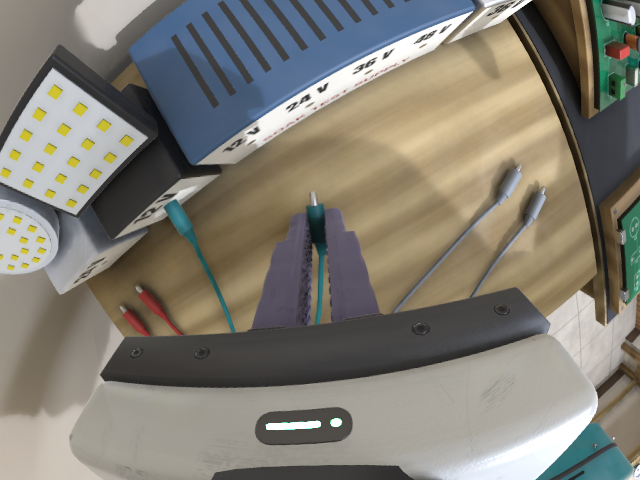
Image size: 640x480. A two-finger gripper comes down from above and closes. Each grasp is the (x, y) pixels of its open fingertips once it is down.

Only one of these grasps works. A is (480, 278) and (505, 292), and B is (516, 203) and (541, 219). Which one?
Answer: B

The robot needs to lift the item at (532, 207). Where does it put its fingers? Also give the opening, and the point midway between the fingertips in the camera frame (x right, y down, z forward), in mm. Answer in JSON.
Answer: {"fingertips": [[501, 232], [517, 247]], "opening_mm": 28, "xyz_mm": [184, 0, 248]}

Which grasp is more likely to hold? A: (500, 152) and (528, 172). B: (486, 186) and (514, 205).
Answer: B

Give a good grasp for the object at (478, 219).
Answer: [[485, 183], [506, 211]]

